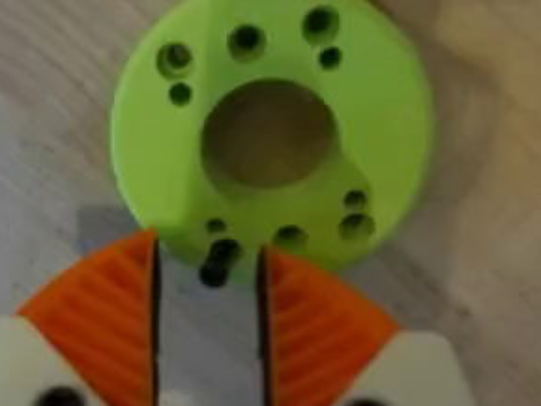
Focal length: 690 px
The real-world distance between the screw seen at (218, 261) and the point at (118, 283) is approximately 3.9 cm.
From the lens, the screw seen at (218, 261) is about 20.2 cm away.
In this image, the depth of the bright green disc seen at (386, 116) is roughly 18.7 cm.
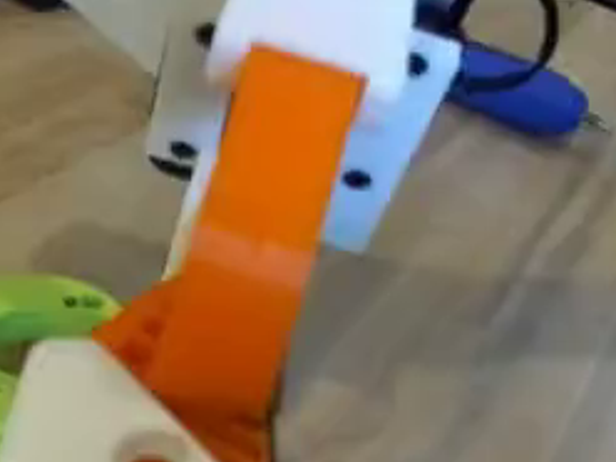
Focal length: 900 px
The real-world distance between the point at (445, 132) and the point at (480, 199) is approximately 8.0 cm.
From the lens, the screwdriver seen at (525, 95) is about 62.3 cm away.
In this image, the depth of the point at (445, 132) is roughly 62.4 cm.
